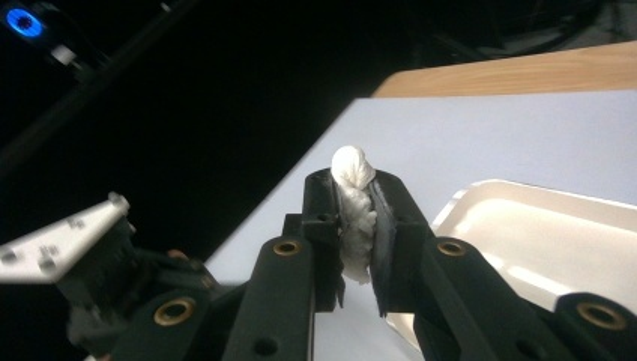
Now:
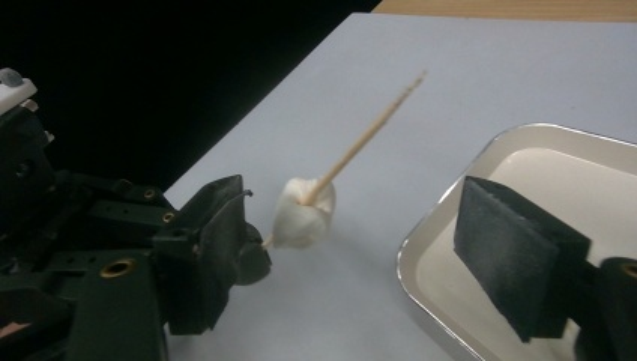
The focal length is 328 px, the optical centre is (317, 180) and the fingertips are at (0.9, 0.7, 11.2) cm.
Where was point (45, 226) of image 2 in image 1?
[132, 290]
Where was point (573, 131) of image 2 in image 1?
[515, 184]
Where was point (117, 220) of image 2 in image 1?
[174, 285]
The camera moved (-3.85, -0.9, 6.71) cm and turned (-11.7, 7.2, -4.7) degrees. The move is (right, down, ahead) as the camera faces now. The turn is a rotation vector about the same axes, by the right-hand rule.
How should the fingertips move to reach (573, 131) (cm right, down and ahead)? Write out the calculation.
In image 1: (515, 184)
Lens distortion: small
Without the rotation = (515, 184) rotated by (11.7, -7.2, 4.7) degrees = (466, 132)
Disparity in x = 466 - 573 = -107 px
Pixels from centre = 466 - 317 = 149 px
Depth = (focal length * move right - pixels from centre * move ahead) / disparity = (328 * (-3.85) - 149 * 6.71) / (-107) = (-1262.8 - 999.79) / (-107) = -2262.59 / (-107) = 21.1 cm
Right of the camera = (x - centre x) * depth / focal length = (573 - 317) * 21.1 / 328 = 16.5 cm
Down from the camera = (y - centre y) * depth / focal length = (131 - 180) * 21.1 / 328 = -3.2 cm
Offset = (right, down, depth) - fingertips = (16.5, -3.2, 21.1) - (0.9, 0.7, 11.2) = (15.6, -3.9, 9.9) cm
If I closed now, would that point be between the fingertips? no
